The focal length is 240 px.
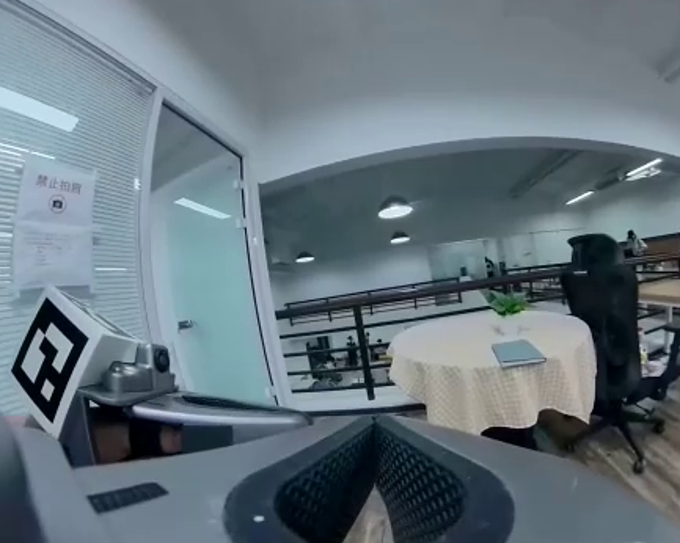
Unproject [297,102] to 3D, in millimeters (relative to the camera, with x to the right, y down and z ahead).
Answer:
(-445, -1639, 2100)

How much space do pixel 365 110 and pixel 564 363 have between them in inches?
89.61

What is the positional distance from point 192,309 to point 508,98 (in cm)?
337.7

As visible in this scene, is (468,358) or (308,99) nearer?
(468,358)

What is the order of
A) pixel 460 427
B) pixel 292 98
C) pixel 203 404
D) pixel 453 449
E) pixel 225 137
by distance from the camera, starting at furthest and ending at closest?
1. pixel 292 98
2. pixel 225 137
3. pixel 460 427
4. pixel 203 404
5. pixel 453 449

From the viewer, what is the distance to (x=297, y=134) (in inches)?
81.65

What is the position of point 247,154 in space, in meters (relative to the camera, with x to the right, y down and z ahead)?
(-0.813, -1.017, 1.955)

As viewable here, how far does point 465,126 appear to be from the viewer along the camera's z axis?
168.1 cm

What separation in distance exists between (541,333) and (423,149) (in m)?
1.682

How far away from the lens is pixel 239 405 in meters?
0.145

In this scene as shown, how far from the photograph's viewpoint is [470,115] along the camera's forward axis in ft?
5.479

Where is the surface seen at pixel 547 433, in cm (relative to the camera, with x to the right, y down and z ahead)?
(120.6, 94.3, 87.2)

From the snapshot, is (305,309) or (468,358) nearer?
(468,358)

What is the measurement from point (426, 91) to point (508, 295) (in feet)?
6.347

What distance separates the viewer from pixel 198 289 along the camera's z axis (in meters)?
1.953

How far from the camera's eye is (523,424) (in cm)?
53.3

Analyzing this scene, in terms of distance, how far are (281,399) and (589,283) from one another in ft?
7.197

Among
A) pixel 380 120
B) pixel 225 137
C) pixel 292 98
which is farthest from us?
pixel 292 98

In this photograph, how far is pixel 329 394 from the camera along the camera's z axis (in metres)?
2.095

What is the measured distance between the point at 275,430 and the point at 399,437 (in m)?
0.078

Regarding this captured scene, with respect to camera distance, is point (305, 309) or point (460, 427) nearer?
point (460, 427)

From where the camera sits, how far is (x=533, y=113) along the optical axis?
1.510m

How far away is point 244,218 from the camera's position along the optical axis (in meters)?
1.900
